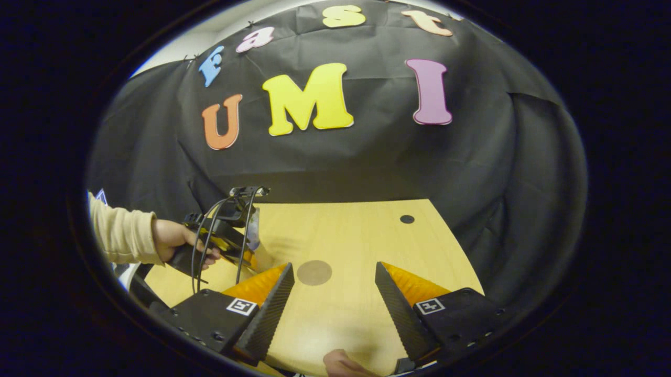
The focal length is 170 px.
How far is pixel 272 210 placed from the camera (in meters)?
0.709

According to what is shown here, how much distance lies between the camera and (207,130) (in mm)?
668

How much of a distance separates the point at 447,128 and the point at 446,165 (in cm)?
17.2

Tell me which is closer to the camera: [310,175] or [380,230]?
[380,230]

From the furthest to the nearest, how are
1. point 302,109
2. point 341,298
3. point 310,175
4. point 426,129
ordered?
point 310,175, point 302,109, point 426,129, point 341,298

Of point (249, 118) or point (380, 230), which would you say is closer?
point (380, 230)

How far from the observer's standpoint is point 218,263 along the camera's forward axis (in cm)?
39.5

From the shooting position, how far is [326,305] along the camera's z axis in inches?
11.47

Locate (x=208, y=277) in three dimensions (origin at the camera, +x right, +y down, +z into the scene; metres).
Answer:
(-0.392, 0.292, 0.333)

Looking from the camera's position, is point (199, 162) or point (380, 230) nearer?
point (380, 230)

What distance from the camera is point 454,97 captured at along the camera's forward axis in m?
0.409

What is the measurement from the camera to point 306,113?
58.1 centimetres

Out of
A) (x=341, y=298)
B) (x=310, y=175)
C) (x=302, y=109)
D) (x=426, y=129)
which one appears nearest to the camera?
(x=341, y=298)

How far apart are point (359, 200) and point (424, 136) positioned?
0.401m

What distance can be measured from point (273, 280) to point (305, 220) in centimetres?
51.2

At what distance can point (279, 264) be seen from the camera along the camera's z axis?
0.416 meters

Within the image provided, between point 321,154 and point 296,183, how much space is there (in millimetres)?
184

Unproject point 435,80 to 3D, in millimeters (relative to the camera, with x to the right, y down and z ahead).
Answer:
(358, -462, 389)

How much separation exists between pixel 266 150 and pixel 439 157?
0.719 metres

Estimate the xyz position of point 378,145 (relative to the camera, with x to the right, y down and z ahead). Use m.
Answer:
(0.150, -0.197, 0.577)

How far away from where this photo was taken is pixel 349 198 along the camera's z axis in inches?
28.25

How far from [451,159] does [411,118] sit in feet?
0.809

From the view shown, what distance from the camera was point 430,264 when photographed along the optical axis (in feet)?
1.175
